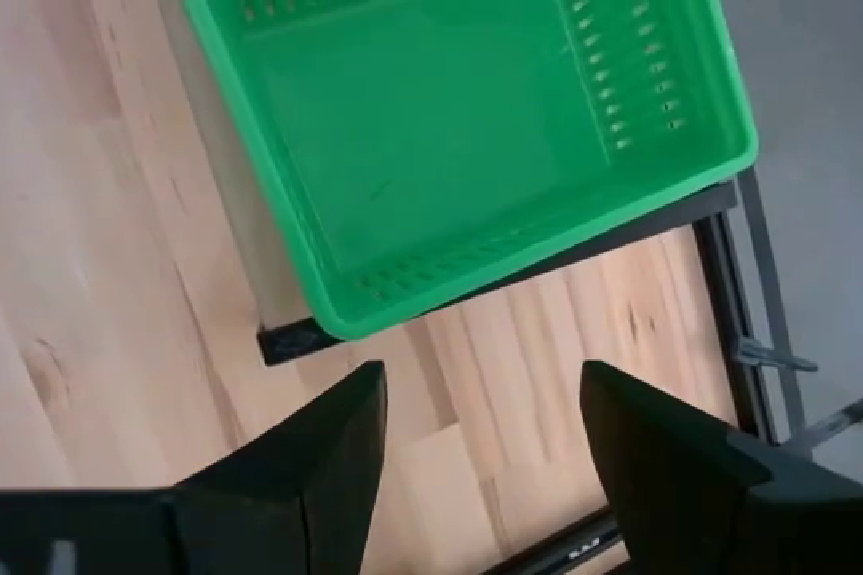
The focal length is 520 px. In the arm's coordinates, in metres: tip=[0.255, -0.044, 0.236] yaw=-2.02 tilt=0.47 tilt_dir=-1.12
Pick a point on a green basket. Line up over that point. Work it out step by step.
Green basket: pixel (469, 128)
Spot straight below the gripper: (346, 320)
Offset right in the image ≈ 0.028 m
Offset up in the image ≈ 0.085 m
Image right, in the arm's axes = (cos(yaw), sin(yaw)) = (cos(-2.02), sin(-2.02)) = (-0.434, -0.901)
Image up, in the arm's axes = (-sin(yaw), cos(yaw)) = (0.901, -0.434)
Move = offset right · image right + offset up · image up = 0.028 · (-0.434, -0.901) + 0.085 · (0.901, -0.434) = (0.064, -0.062) m
New position = tip + move = (0.255, -0.044) + (0.064, -0.062) = (0.319, -0.106) m
Distance to move = √(0.064² + (-0.062)²) = 0.089 m
Lined up before the move (within 0.02 m)? 0.089 ≥ 0.02, so no
